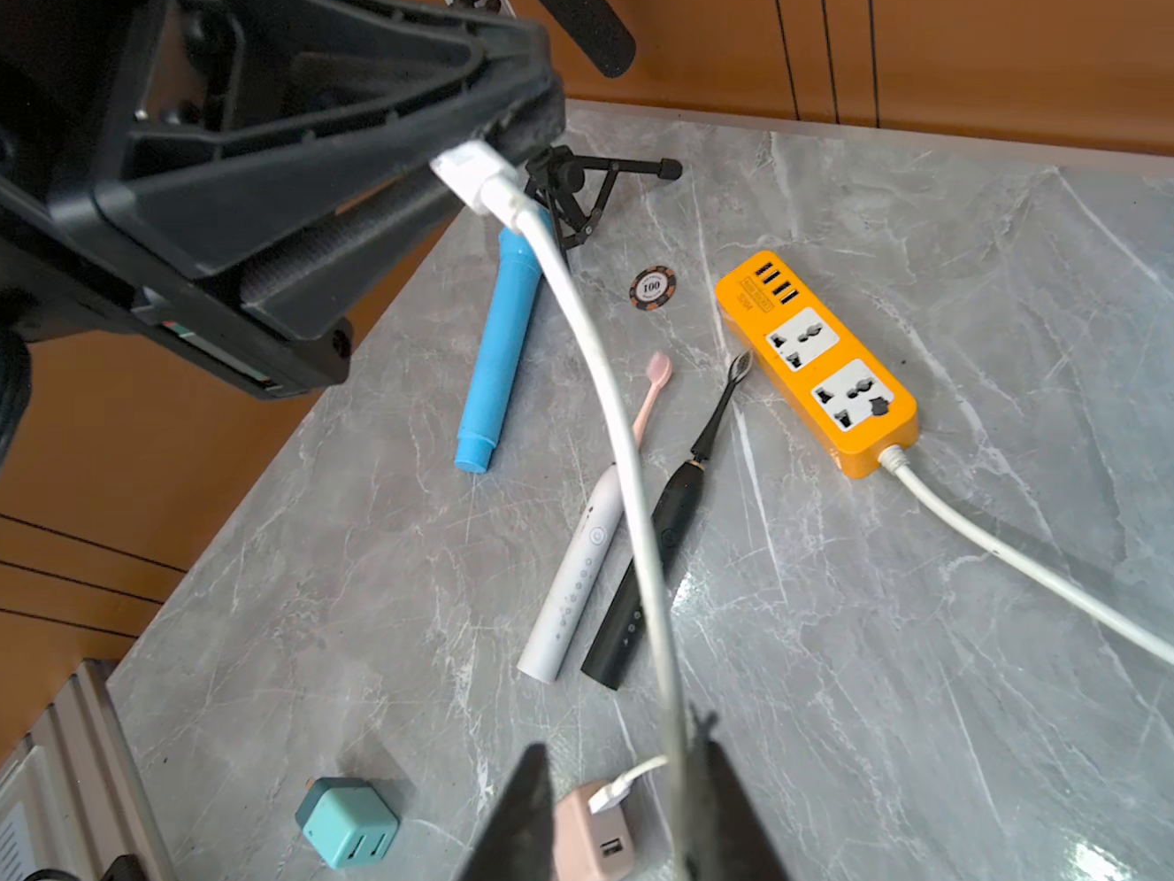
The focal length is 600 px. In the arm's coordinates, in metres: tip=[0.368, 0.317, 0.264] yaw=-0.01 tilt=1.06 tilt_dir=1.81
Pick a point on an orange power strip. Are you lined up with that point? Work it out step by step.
Orange power strip: at (819, 356)
Where the gripper would land if lowered vertically: (827, 812)
Offset right in the image ~ 0.036 m
Offset up in the image ~ 0.222 m
Image right, in the arm's axes = (cos(yaw), sin(yaw)) = (cos(-0.01), sin(-0.01)) = (1.000, -0.010)
Image up, in the arm's axes = (-sin(yaw), cos(yaw)) = (0.010, 1.000)
Move = offset right * image right + offset up * image up = 0.036 * (1.000, -0.010) + 0.222 * (0.010, 1.000) = (0.038, 0.222) m
Target = tip + move = (0.368, 0.317) + (0.038, 0.222) = (0.406, 0.539) m
Length of the move = sqrt(0.038**2 + 0.222**2) = 0.225 m
Lined up (within 0.02 m)? 0.225 >= 0.02, so no
